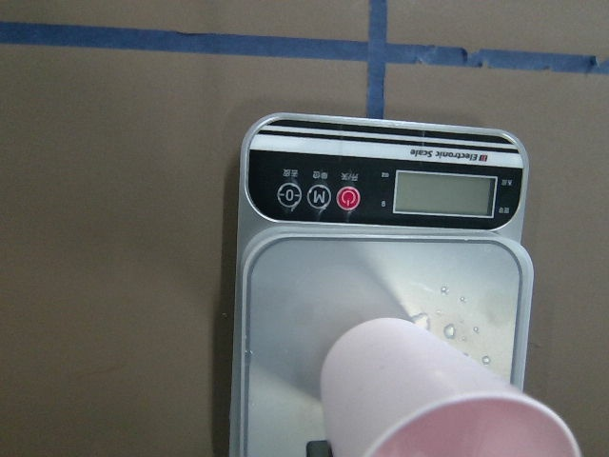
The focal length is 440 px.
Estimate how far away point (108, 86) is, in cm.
21.4
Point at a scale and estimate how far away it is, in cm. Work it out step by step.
Position in the image: (371, 219)
Opposite edges: (236, 284), (530, 295)
Size in the image = sqrt((530 - 236)^2 + (295 - 284)^2) = 294 px
Physical size ≈ 14.6 cm
Distance from the camera = focal length * physical size / size in the image = 440 * 14.6 / 294 = 21.9 cm
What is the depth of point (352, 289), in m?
0.210
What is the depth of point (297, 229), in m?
0.211
